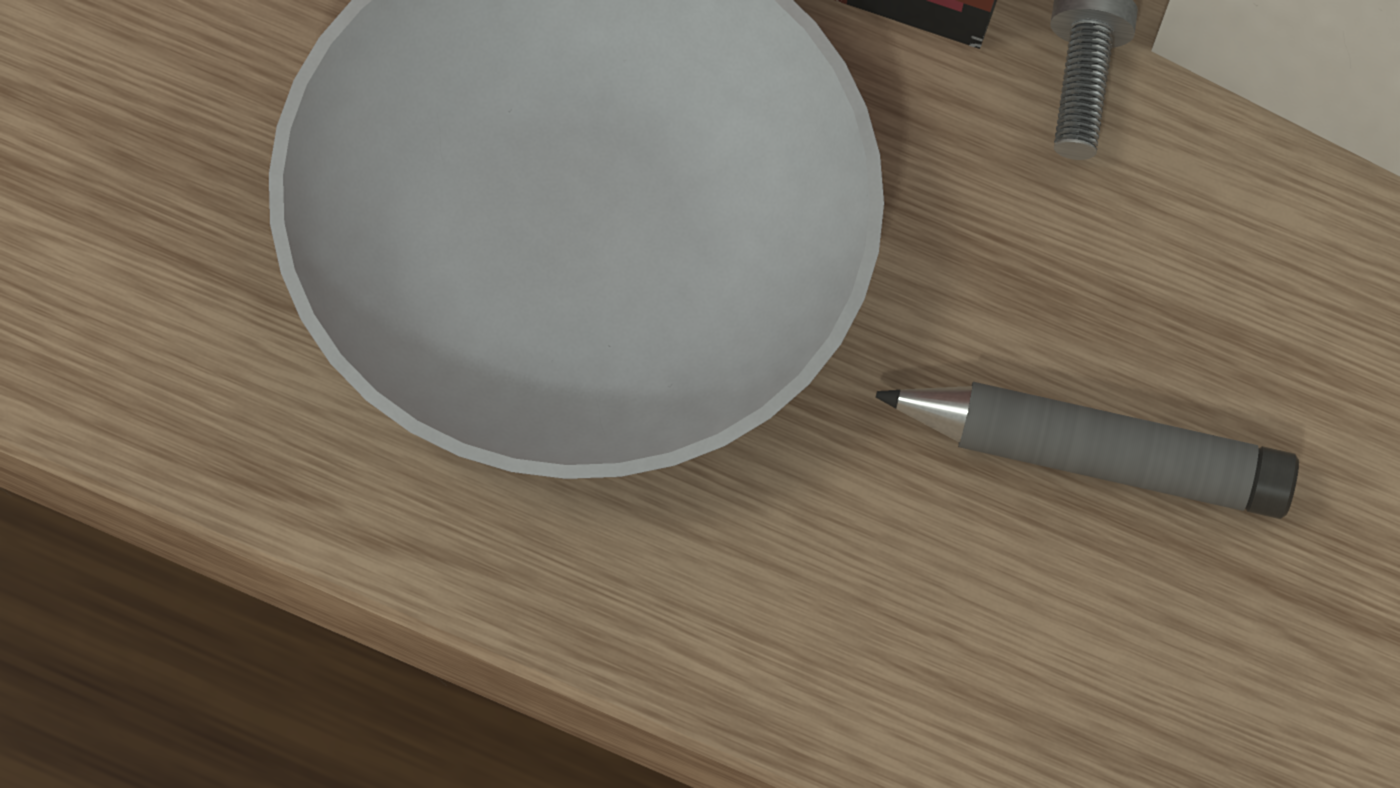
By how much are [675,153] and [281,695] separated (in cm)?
68.1

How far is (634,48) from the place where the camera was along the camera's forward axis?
933 millimetres

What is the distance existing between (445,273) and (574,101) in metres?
0.050

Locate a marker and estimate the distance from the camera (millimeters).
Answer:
[1106, 445], 902 millimeters

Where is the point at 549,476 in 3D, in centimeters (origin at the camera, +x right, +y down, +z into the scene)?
(-3.1, 1.7, 87.3)

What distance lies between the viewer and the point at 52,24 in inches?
36.94

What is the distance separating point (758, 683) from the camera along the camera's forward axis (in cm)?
89.3

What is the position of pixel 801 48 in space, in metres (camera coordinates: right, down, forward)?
(0.022, -0.075, 0.915)

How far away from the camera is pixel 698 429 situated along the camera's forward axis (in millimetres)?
890

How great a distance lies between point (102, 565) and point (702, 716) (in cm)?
73.4

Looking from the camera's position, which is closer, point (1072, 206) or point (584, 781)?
point (1072, 206)

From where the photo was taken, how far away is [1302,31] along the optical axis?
909 mm

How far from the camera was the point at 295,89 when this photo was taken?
0.901 m

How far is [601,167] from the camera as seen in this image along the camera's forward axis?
3.048ft

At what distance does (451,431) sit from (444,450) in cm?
2.5

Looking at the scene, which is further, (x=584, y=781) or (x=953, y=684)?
(x=584, y=781)

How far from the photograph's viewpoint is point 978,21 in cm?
93.6

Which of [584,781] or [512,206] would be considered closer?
[512,206]
